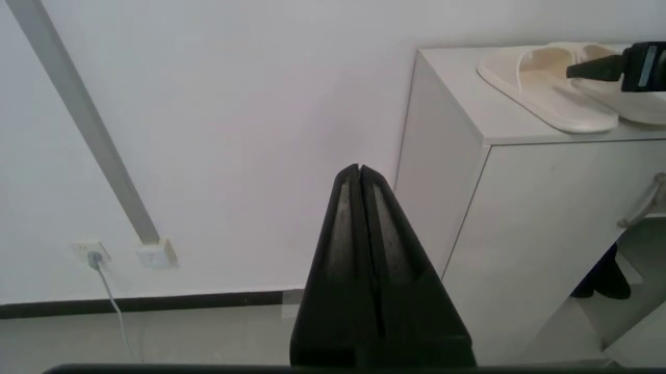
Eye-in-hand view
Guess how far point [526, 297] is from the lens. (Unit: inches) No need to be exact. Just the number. 21
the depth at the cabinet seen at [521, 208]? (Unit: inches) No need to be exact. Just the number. 15
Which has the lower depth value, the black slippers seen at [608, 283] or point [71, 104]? point [71, 104]
